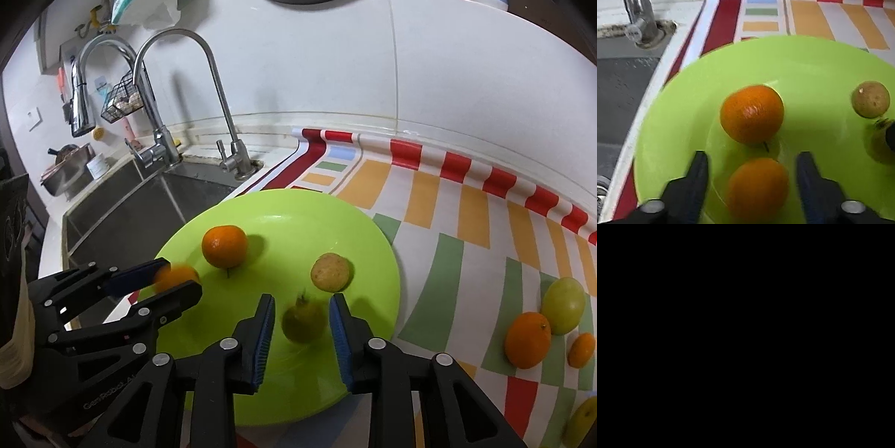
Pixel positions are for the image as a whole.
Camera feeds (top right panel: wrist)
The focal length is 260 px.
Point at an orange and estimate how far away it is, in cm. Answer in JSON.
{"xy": [758, 195], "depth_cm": 12.1}
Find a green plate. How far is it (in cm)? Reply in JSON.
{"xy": [840, 67], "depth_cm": 21.8}
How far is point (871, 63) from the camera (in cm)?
21.3
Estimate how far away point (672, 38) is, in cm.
28.5
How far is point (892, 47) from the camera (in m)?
0.264
